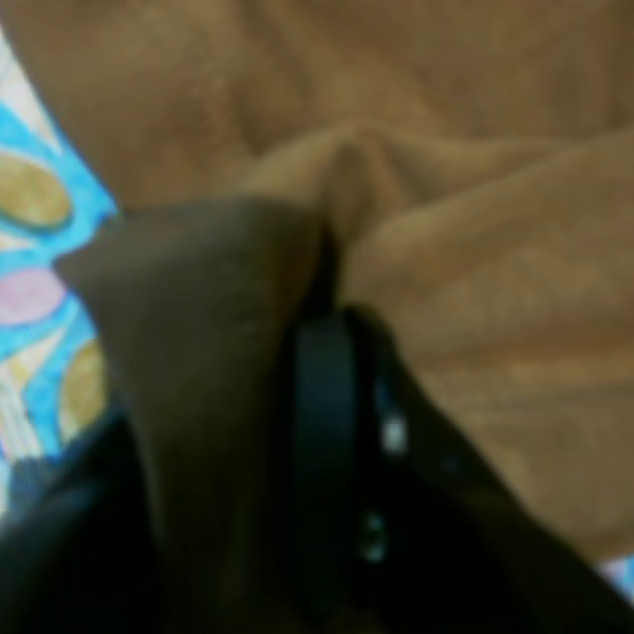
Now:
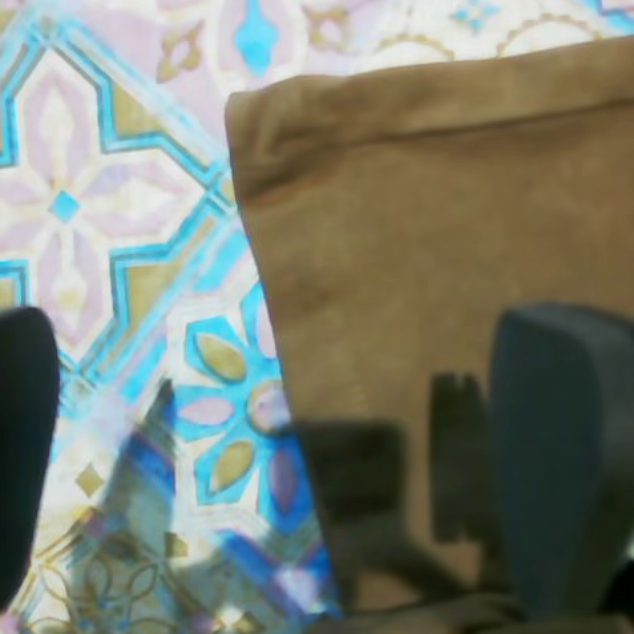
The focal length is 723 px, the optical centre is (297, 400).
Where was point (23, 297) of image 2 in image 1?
out of view
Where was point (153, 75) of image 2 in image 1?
out of view
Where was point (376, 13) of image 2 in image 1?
out of view
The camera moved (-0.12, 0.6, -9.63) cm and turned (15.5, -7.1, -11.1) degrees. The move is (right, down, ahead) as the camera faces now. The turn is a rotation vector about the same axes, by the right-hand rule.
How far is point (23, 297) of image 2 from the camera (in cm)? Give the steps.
In image 1: out of view, so can't triangulate
Depth ≈ 21.9 cm
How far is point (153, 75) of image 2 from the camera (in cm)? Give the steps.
In image 1: out of view, so can't triangulate
Depth ≈ 20.9 cm
